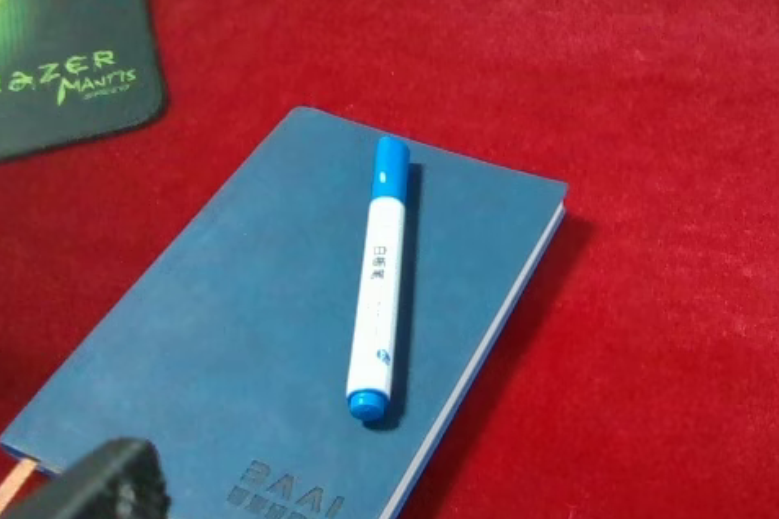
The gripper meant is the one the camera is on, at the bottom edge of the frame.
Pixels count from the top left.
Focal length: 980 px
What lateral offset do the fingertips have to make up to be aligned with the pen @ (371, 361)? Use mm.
left 57 mm
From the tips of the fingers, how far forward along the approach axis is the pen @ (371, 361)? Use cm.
approximately 23.8 cm
